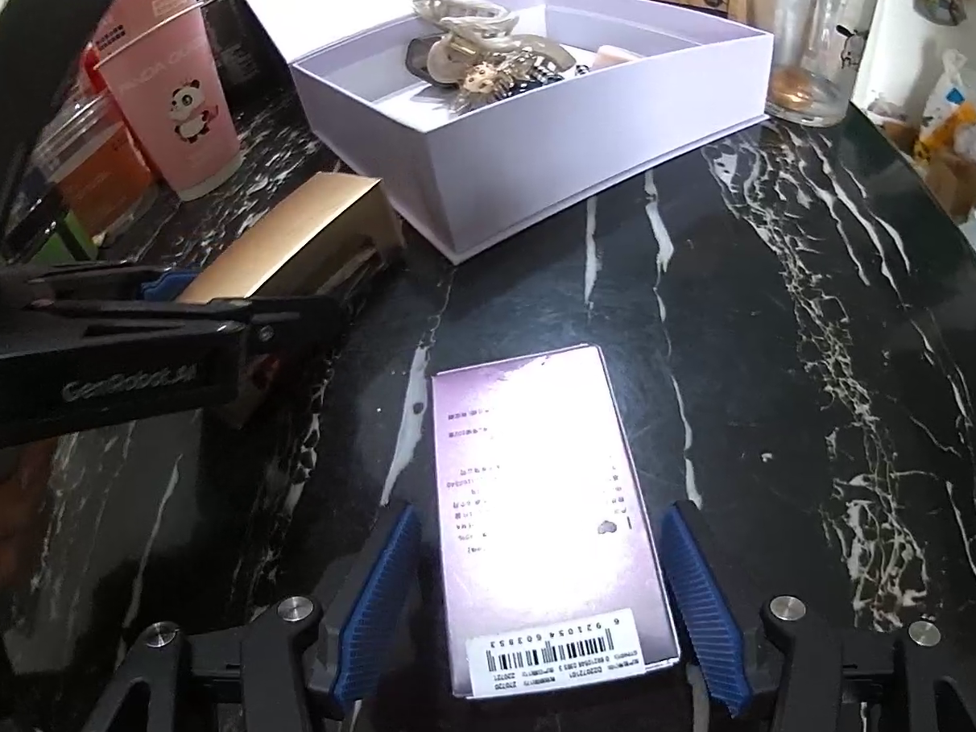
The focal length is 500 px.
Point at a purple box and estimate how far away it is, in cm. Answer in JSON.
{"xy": [553, 585], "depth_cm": 10.4}
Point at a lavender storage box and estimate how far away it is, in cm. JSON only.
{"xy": [558, 156], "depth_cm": 18.9}
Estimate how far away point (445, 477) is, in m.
0.122
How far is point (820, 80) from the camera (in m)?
0.224
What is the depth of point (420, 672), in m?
0.108
